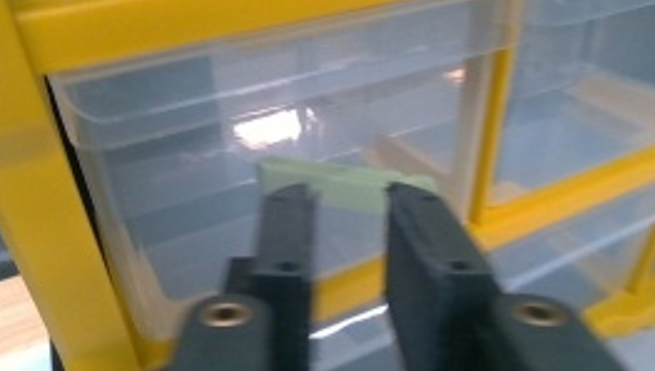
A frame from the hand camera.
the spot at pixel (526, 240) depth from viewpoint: 206 millimeters
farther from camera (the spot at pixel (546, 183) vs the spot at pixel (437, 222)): The spot at pixel (546, 183)
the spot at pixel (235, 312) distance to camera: 72 millimeters
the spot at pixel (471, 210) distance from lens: 189 millimeters
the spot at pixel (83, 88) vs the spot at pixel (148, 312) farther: The spot at pixel (148, 312)
